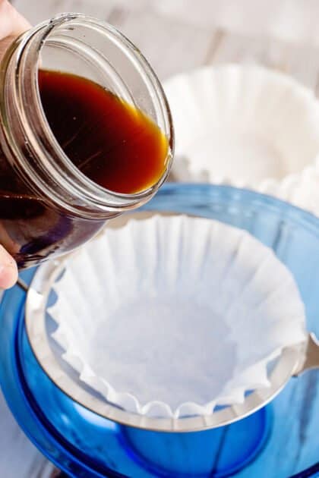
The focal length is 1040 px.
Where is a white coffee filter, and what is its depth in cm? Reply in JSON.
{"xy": [176, 314], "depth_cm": 63.4}
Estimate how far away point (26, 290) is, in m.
0.616
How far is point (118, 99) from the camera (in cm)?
52.9
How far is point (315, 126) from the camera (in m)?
0.767
